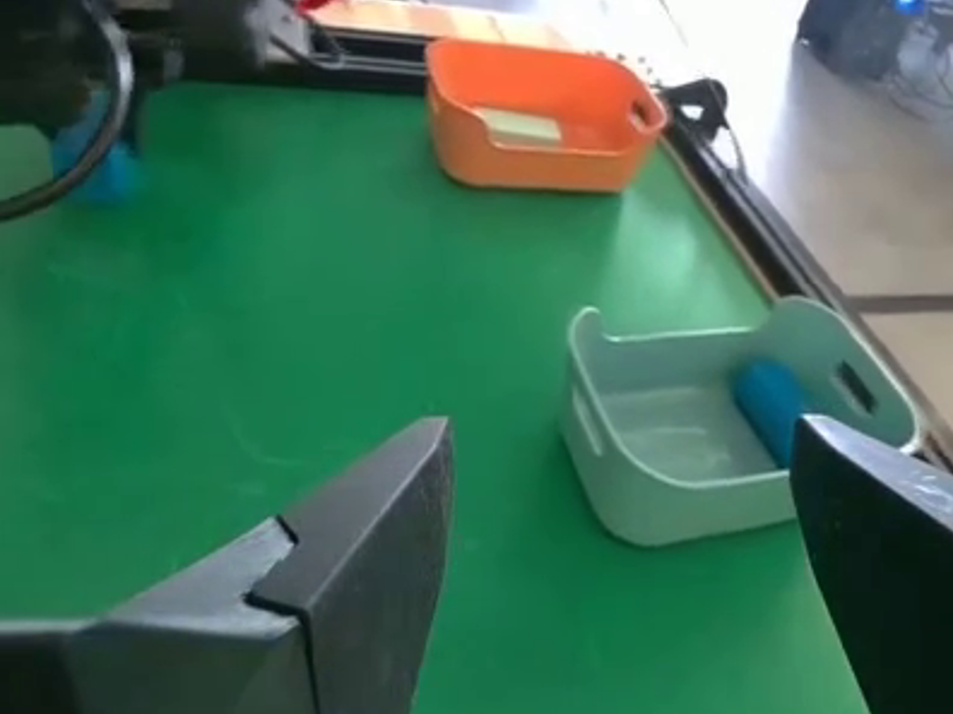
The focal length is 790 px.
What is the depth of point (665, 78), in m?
0.66
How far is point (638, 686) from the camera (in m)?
0.29
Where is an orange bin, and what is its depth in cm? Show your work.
Location: (569, 92)
Edges: (431, 110), (664, 123)
Size in pixels = sqrt((664 - 431)^2 + (123 - 110)^2) = 233 px
Real size ≈ 15.9 cm
Distance from the camera = focal length * real size / size in pixels = 790 * 15.9 / 233 = 53.9 cm
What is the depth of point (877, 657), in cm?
8.4
